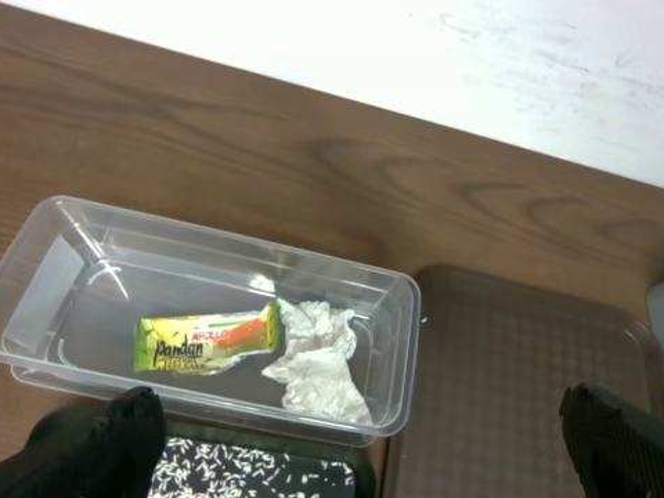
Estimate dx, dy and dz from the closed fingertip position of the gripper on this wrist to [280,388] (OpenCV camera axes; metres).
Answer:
(-0.052, 0.093, 0.319)

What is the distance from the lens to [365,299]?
0.438 m

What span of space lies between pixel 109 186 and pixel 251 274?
0.196m

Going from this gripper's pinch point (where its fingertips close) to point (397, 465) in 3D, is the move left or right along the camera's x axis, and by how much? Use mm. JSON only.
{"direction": "right", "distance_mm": 56}

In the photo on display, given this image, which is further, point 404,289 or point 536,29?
point 536,29

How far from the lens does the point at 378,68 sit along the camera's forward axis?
1.851ft

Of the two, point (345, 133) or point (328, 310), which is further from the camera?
point (345, 133)

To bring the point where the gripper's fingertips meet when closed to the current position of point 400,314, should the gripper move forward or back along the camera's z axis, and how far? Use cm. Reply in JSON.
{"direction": "forward", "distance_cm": 30.2}

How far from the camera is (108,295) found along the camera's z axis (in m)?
0.445

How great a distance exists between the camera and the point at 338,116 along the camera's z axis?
0.600 m

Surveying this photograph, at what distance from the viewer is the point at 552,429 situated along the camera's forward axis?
0.444m

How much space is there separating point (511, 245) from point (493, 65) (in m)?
0.218

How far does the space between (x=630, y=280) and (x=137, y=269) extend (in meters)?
0.579

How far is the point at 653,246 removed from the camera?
1.886ft

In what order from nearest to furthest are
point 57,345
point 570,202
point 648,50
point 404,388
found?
1. point 404,388
2. point 57,345
3. point 648,50
4. point 570,202

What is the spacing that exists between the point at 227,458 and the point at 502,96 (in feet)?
1.682

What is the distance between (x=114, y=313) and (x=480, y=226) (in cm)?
41.8

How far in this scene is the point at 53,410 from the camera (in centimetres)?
39.9

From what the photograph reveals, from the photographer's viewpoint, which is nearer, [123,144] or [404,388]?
[404,388]

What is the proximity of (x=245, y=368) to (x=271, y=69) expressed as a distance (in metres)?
0.396

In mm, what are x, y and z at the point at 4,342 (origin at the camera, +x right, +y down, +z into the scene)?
(-241, 69, 343)

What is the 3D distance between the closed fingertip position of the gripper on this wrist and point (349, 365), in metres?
0.351

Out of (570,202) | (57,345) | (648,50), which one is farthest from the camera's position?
(570,202)

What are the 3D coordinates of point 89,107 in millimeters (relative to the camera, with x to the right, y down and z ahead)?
(-290, -170, 553)

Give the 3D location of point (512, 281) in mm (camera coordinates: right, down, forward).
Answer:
(214, 38, 519)

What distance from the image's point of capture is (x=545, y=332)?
0.492 metres

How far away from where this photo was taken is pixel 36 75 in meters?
0.564
